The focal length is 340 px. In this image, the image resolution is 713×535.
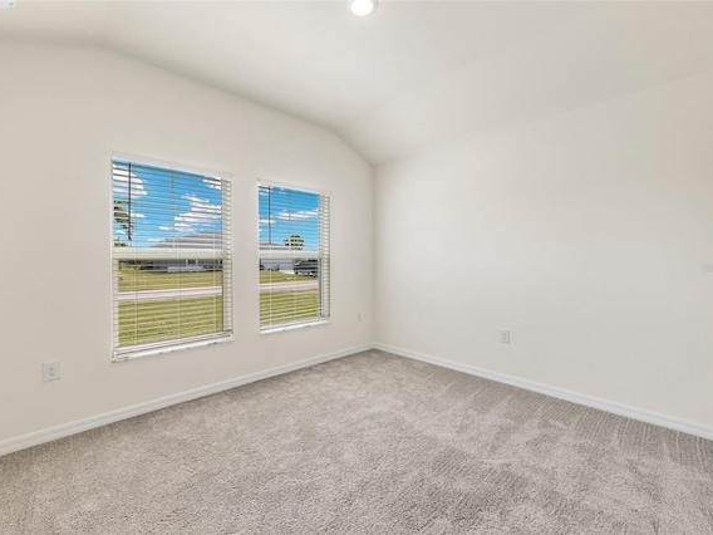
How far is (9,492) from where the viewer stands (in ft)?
5.42

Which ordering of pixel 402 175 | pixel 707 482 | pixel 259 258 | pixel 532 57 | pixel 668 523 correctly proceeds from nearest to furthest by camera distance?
pixel 668 523, pixel 707 482, pixel 532 57, pixel 259 258, pixel 402 175

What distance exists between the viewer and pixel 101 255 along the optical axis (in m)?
2.33

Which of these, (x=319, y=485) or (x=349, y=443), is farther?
(x=349, y=443)

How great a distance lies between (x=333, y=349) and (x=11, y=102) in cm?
329

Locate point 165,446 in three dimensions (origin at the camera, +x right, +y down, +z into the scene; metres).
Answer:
(-1.20, 1.11, 2.09)

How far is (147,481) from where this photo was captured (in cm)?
175

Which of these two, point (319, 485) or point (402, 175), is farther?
point (402, 175)

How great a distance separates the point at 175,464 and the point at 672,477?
2.69 meters

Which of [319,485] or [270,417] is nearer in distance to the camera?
[319,485]

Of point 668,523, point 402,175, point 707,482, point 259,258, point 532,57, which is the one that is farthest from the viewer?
point 402,175

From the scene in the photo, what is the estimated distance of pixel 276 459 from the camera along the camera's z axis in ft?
6.47

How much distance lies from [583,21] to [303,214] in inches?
105

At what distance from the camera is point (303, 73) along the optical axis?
2.73 m

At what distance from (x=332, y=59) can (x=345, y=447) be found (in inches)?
107

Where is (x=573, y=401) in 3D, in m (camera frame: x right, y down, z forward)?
(1.74, 1.08, 2.81)

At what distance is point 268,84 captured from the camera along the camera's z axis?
113 inches

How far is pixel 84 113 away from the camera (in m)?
2.26

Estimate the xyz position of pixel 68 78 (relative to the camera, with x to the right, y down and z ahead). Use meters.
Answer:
(-1.91, -1.25, 2.19)

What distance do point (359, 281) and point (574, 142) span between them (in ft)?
8.28

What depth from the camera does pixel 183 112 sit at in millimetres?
2730

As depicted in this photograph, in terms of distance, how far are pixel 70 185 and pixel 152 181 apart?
0.52 meters

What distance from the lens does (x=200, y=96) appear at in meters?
2.82
